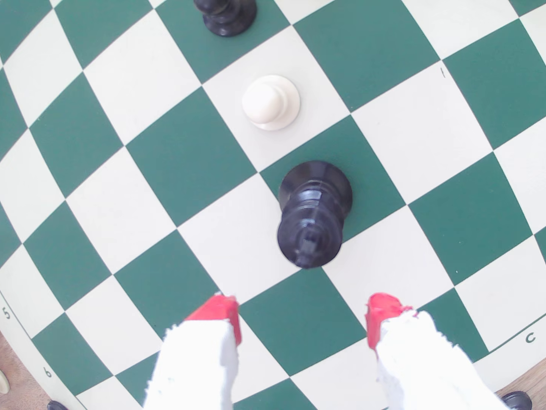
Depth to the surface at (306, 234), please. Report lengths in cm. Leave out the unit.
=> 10.8
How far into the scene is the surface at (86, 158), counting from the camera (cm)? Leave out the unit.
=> 16.0
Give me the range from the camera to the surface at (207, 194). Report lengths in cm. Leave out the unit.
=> 15.8
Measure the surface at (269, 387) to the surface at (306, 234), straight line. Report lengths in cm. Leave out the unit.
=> 9.3
